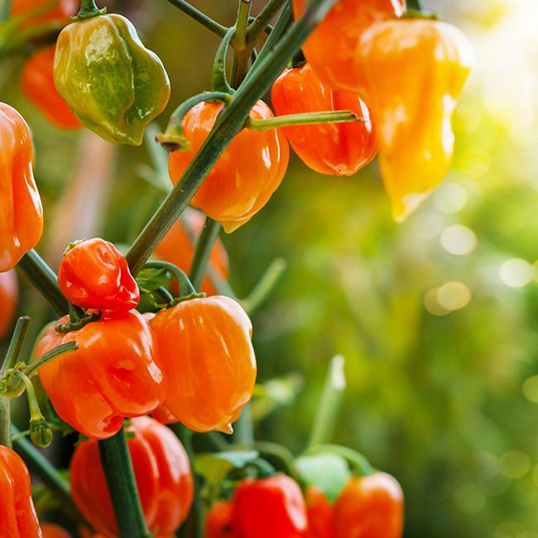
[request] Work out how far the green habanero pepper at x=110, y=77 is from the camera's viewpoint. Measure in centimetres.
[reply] 40.6 cm
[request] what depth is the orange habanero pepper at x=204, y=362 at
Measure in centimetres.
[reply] 40.8 cm
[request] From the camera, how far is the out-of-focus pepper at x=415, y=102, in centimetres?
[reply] 35.3 cm
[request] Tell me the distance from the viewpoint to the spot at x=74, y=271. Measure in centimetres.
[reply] 39.1 cm
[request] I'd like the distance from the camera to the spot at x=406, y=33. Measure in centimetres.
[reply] 35.0 cm
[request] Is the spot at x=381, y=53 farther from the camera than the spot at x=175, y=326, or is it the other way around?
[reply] the spot at x=175, y=326
